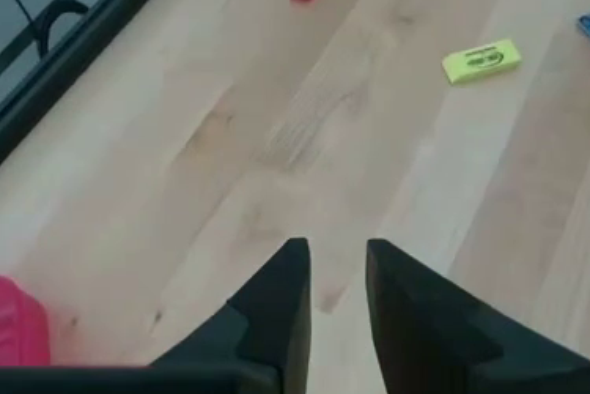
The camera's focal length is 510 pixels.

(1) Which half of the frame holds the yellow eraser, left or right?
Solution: Right
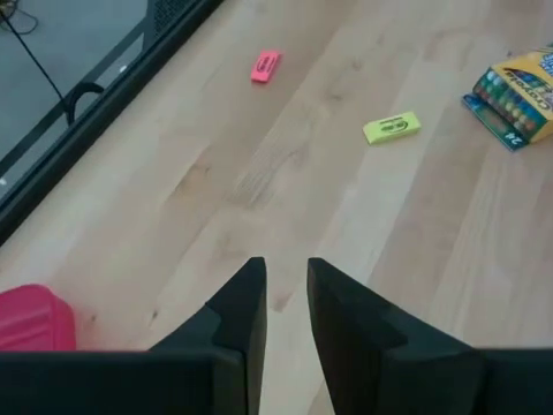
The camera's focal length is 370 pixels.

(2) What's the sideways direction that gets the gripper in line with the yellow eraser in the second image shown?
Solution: Right
